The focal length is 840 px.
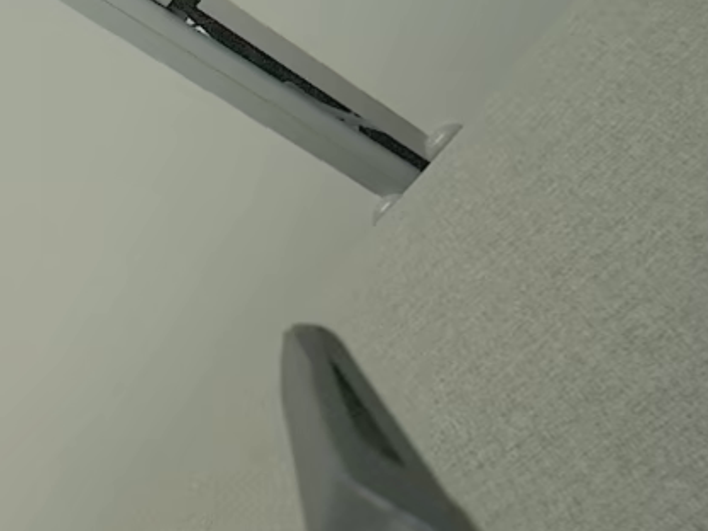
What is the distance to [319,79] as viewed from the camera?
69.6 centimetres

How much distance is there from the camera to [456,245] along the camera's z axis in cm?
37.3

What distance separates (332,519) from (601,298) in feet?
0.70

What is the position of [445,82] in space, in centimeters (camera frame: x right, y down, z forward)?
(7.0, -14.7, 71.7)

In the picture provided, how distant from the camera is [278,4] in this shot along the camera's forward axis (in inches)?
25.85

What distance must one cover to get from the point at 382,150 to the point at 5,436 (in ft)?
1.53

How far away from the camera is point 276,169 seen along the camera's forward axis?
72.0 centimetres

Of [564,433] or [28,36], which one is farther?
[28,36]

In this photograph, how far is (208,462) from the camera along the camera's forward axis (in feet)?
1.55

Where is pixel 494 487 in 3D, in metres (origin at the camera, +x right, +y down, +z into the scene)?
(0.039, 0.066, 0.279)

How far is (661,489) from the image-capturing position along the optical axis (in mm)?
237

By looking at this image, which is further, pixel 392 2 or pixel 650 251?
pixel 392 2

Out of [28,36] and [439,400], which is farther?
[28,36]

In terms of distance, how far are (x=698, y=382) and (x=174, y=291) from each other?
571 millimetres

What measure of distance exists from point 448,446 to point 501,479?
0.093 ft

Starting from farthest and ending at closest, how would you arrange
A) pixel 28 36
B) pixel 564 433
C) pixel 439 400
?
pixel 28 36 → pixel 439 400 → pixel 564 433

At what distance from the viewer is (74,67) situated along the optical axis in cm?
64.4

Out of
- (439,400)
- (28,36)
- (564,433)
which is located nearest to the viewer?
(564,433)

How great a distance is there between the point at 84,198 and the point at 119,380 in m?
0.20

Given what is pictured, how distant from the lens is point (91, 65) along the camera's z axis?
647mm

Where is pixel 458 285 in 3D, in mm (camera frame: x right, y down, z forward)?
(38, 7, 356)

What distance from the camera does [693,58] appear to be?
1.043 feet

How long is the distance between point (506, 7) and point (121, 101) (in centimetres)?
30.5
